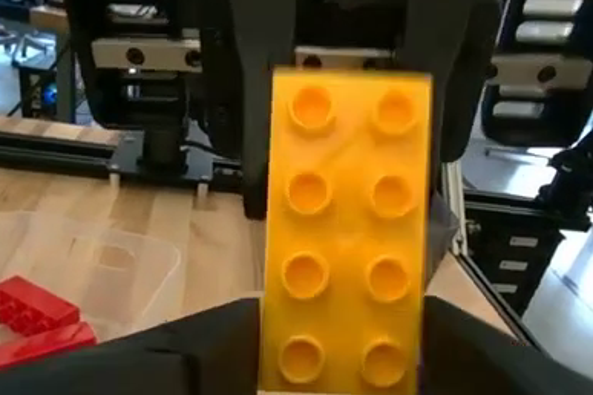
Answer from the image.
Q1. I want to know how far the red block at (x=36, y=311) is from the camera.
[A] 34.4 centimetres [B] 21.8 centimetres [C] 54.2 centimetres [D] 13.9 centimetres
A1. A

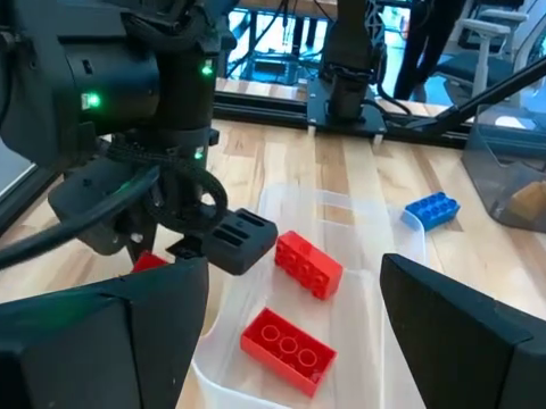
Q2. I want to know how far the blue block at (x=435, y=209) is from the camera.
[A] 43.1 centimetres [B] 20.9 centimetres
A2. A

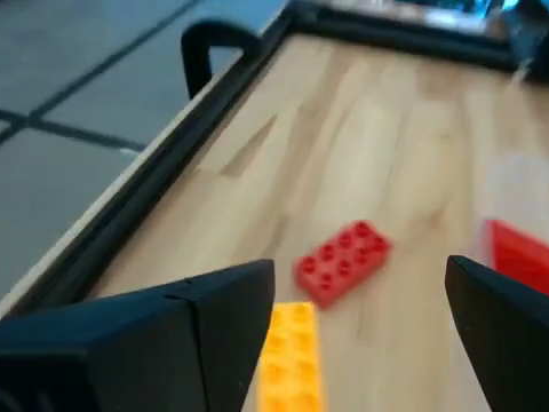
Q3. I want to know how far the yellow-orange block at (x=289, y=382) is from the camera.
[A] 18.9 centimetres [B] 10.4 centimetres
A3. A

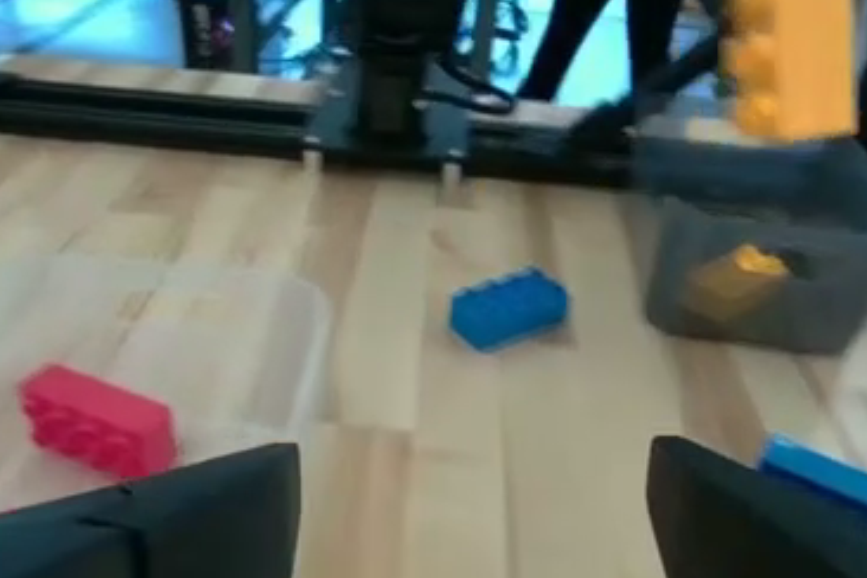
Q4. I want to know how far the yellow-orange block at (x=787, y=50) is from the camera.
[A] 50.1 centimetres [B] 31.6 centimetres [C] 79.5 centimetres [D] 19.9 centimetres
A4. D

